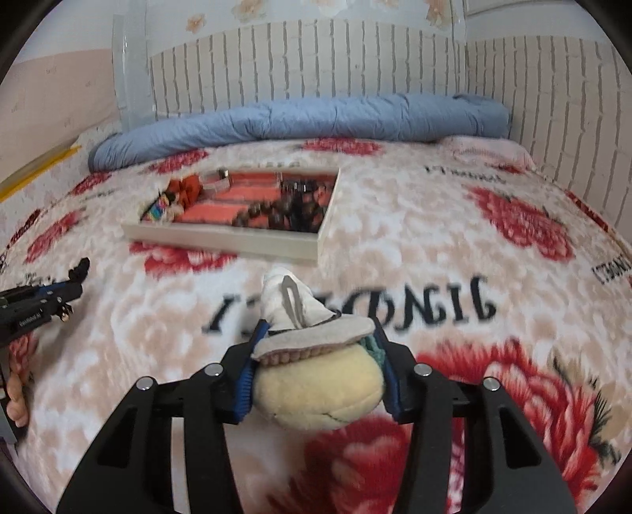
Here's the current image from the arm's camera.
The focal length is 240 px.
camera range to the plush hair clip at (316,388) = 7.2 cm
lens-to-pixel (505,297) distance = 20.4 cm
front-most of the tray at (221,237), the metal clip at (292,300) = the metal clip
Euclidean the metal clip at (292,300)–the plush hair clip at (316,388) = 6.9 cm
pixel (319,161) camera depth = 56.6 cm
